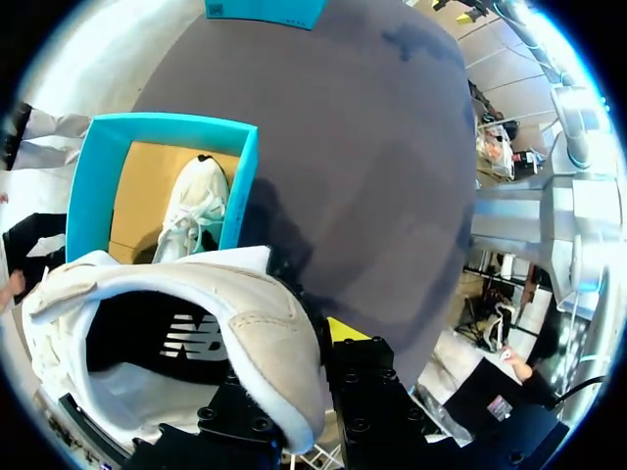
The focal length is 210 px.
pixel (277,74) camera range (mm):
333
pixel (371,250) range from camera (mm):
429
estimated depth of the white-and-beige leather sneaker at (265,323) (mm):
72
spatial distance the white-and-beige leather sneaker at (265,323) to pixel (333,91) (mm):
467
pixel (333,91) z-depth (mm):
367
